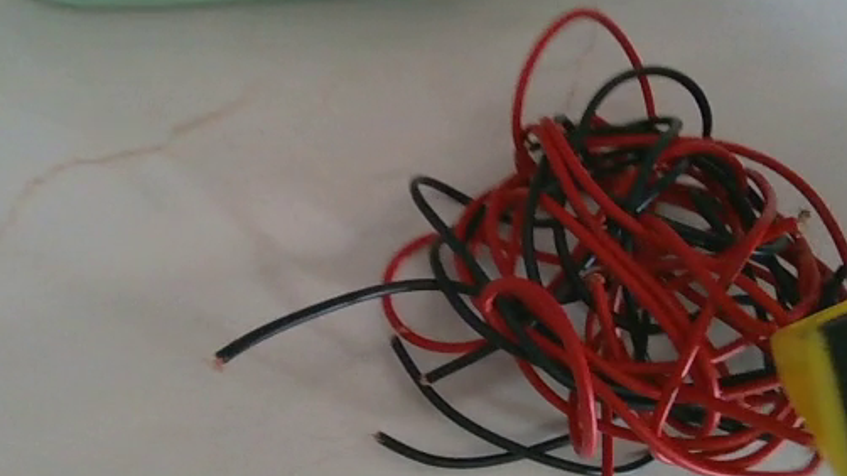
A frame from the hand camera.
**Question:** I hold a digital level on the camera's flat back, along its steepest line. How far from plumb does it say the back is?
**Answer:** Approx. 65°.

